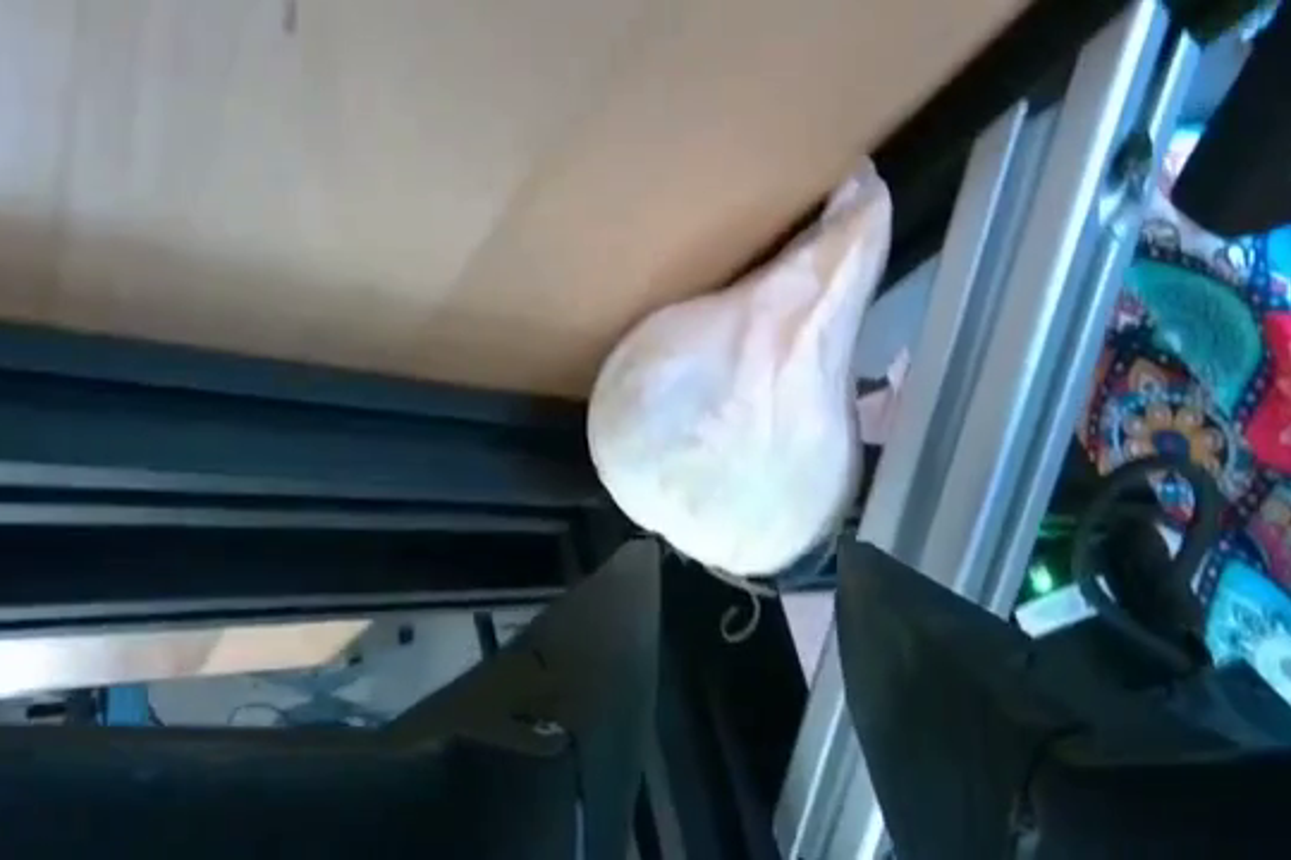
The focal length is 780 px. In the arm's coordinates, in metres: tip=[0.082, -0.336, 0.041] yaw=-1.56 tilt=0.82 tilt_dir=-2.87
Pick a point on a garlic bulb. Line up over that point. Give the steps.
Garlic bulb: pixel (732, 428)
Spot straight below the gripper: (629, 282)
Gap right in the image ≈ 0.010 m
Gap up in the image ≈ -0.010 m
Image right, in the arm's axes = (cos(yaw), sin(yaw)) = (cos(-1.56), sin(-1.56)) = (0.011, -1.000)
Image up, in the arm's axes = (-sin(yaw), cos(yaw)) = (1.000, 0.011)
Move = gap right × image right + gap up × image up = 0.010 × (0.011, -1.000) + (-0.010) × (1.000, 0.011) = (-0.010, -0.010) m
Goal = tip + move = (0.082, -0.336) + (-0.010, -0.010) = (0.072, -0.346) m
Distance to move = √((-0.010)² + (-0.010)²) = 0.014 m
Lined up already (within 0.02 m)? 0.014 < 0.02, so yes
